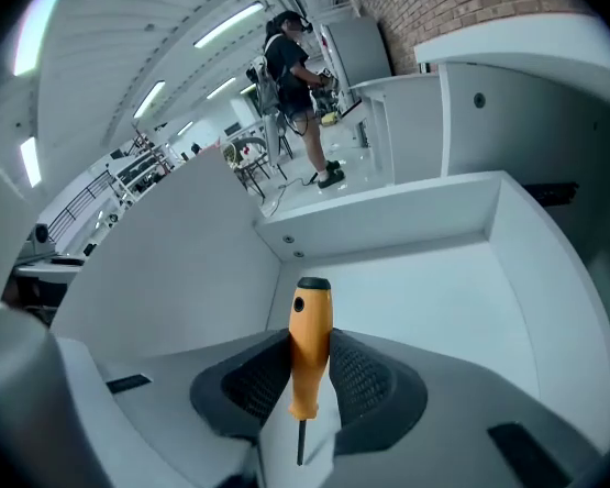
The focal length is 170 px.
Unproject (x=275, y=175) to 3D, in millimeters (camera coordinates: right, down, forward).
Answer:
(-429, -988, 2283)

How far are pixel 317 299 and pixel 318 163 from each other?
4.695 feet

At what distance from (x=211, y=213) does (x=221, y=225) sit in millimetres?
16

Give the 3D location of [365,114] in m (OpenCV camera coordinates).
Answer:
(0.475, -1.048, 1.103)

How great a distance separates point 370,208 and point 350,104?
83.17 inches

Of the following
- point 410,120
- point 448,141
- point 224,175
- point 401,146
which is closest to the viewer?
point 448,141

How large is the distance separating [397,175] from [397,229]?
2.198 feet

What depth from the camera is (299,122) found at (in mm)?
1050

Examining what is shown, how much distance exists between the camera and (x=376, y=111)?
2.373 feet

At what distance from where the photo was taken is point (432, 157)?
0.570 m

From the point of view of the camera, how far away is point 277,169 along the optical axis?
7.897ft

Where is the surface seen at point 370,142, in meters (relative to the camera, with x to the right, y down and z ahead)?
(0.573, -0.905, 1.281)

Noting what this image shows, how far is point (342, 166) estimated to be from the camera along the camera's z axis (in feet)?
5.495

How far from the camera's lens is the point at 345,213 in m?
0.166

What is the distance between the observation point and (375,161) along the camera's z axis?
1355 mm

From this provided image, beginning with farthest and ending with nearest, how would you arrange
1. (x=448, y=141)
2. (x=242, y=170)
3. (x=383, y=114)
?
(x=242, y=170), (x=383, y=114), (x=448, y=141)

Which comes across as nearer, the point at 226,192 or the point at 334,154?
the point at 226,192

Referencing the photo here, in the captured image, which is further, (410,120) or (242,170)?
(242,170)

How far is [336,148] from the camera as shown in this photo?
2132 mm

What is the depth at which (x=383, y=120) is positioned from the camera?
748 millimetres

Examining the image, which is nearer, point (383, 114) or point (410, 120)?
point (410, 120)

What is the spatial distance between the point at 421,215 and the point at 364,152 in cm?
198.0

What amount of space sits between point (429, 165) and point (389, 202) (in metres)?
0.727
